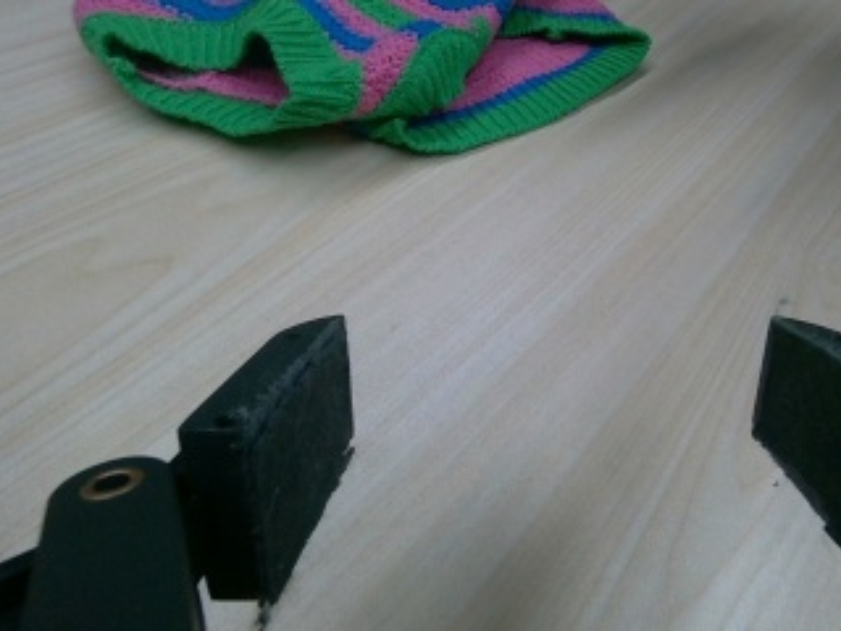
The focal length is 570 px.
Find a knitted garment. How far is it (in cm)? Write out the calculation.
Location: (445, 74)
Endpoints: (114, 76), (626, 76)
Size in the image = 626 - 114 = 512 px
Real size ≈ 20.7 cm
Depth = focal length × real size / size in the image = 570 × 20.7 / 512 = 23.0 cm
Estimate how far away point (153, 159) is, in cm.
19.8
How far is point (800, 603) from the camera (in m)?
0.138
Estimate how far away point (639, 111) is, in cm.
25.2
